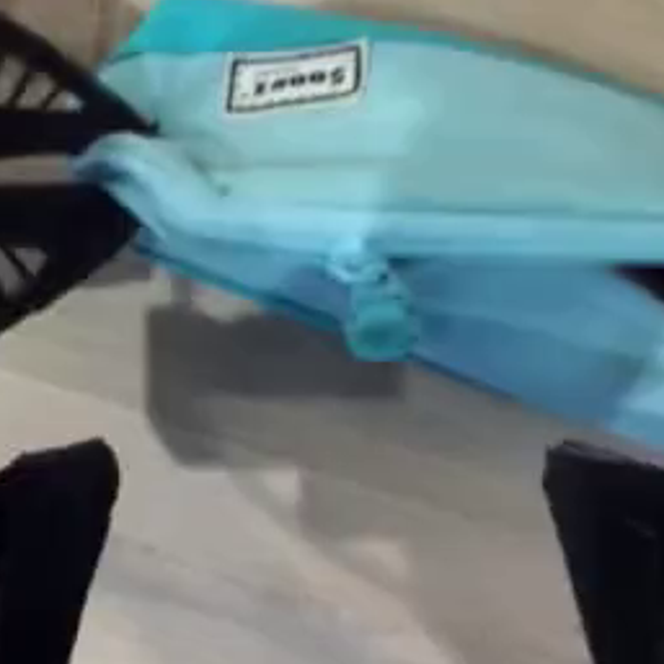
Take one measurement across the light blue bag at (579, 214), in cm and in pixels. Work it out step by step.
Real size ~ 7.5 cm
Endpoints: (524, 403), (618, 85)
Size in pixels = sqrt((618 - 524)**2 + (403 - 85)**2) = 332 px
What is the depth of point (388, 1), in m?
0.26
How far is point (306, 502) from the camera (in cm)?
31.2
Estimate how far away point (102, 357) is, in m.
0.31
